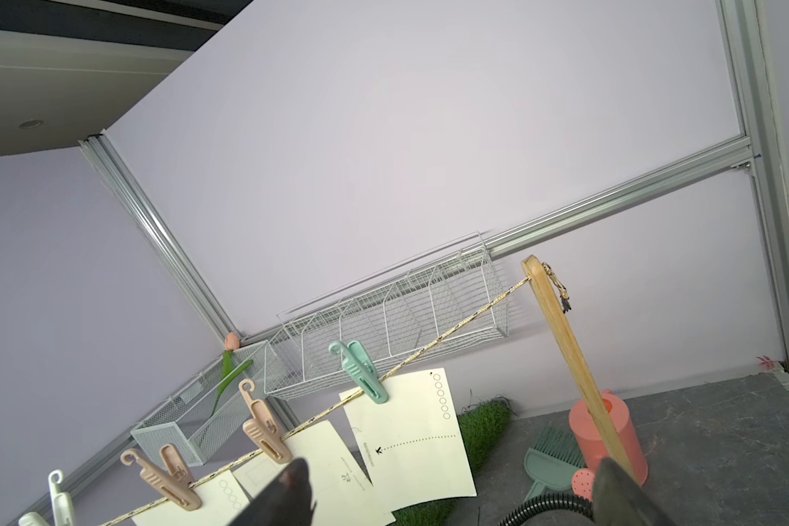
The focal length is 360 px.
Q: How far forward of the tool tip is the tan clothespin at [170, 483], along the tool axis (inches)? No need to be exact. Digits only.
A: 5
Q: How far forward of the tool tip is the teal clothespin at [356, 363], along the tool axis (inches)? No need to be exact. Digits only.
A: 7
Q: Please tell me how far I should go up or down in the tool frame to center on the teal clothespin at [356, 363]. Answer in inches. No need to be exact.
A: 4 down
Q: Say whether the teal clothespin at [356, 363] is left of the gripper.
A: Yes
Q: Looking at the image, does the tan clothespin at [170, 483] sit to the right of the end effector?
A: No
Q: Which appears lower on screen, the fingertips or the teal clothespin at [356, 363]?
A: The fingertips
